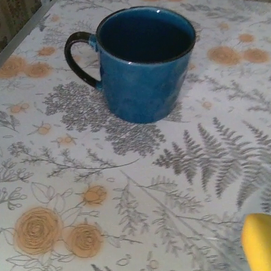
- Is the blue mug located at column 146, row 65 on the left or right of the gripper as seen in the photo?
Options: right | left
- right
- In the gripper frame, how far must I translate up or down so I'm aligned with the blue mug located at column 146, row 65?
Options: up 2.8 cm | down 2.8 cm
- up 2.8 cm
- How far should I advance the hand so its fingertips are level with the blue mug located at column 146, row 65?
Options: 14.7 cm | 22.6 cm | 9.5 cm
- 14.7 cm
